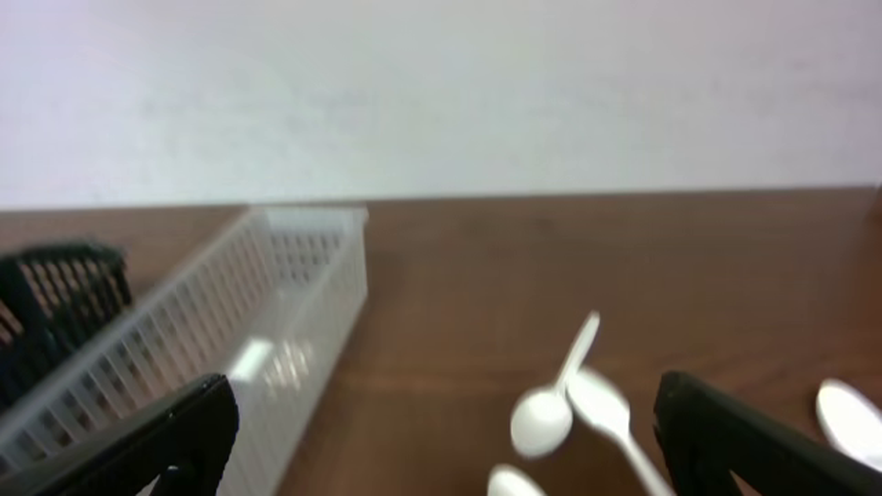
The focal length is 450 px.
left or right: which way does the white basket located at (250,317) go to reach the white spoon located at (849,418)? Right
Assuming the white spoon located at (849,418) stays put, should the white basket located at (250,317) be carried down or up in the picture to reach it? Down
